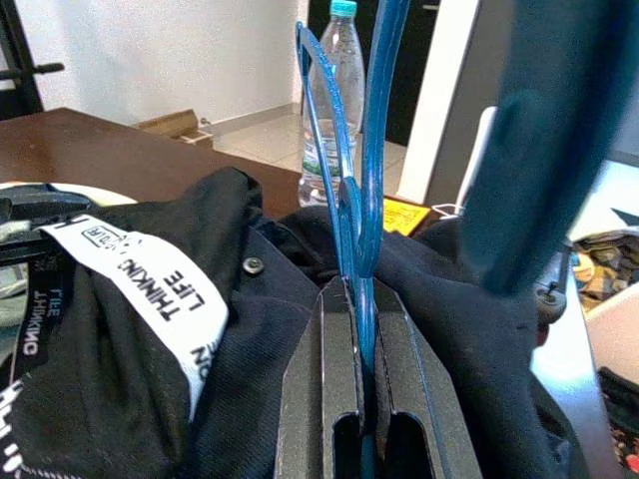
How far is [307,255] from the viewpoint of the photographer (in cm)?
29.6

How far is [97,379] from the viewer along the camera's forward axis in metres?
0.162

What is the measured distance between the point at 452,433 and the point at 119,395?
0.139 m

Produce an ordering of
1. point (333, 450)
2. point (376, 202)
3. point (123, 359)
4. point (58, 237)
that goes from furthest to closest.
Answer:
1. point (58, 237)
2. point (123, 359)
3. point (376, 202)
4. point (333, 450)

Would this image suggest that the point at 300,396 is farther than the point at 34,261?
No

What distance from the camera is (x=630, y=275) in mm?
984

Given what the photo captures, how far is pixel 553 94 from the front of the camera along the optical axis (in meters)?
0.071

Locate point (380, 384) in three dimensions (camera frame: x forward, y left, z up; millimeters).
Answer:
(73, -11, -28)

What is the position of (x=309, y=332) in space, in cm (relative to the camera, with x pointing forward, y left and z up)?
(8.3, 0.2, -2.2)

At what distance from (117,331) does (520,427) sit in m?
0.168

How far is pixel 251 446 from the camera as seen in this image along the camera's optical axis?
14.1cm

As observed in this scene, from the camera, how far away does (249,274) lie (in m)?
0.216

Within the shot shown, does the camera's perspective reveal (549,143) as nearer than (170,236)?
Yes

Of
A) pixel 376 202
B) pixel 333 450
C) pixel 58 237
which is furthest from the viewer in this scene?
pixel 58 237

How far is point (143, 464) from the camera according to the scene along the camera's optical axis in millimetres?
132

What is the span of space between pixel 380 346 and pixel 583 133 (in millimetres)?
52

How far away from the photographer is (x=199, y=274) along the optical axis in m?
0.192

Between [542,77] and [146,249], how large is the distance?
19.6 cm

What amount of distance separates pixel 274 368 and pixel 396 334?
97 millimetres

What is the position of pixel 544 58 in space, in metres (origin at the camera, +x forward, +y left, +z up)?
(0.069, -0.039, 0.029)

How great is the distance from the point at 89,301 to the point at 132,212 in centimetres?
8.8

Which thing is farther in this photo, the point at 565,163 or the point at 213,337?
the point at 213,337

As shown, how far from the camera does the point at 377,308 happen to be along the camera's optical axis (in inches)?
3.47
